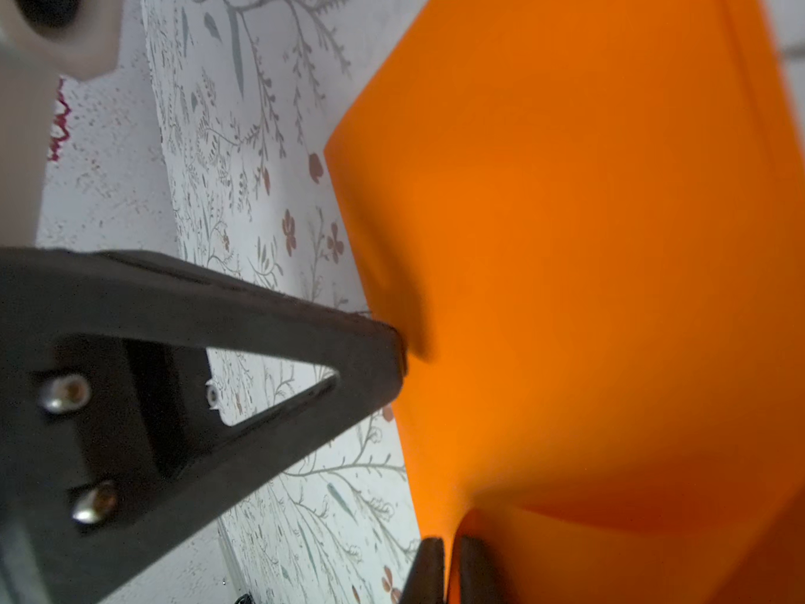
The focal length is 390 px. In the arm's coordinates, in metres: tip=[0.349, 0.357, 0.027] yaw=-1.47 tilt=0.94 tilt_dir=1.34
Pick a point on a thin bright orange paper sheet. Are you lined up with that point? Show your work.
Thin bright orange paper sheet: at (638, 420)
Where the gripper would land, going straight down: (450, 560)
Offset right in the picture ≈ 0.039 m
Offset up in the picture ≈ 0.044 m
Picture right, in the arm's axes = (cos(yaw), sin(yaw)) = (cos(-1.47), sin(-1.47)) = (0.101, -0.995)
Picture up, in the arm's axes = (-sin(yaw), cos(yaw)) = (0.995, 0.101)
Move = offset right × picture right + offset up × picture up = 0.039 × (0.101, -0.995) + 0.044 × (0.995, 0.101) = (0.048, -0.034) m
Goal = tip + move = (0.349, 0.357) + (0.048, -0.034) = (0.397, 0.323) m
Length of the move = √(0.048² + (-0.034)²) = 0.059 m
Lined up (within 0.02 m)? 0.059 ≥ 0.02, so no
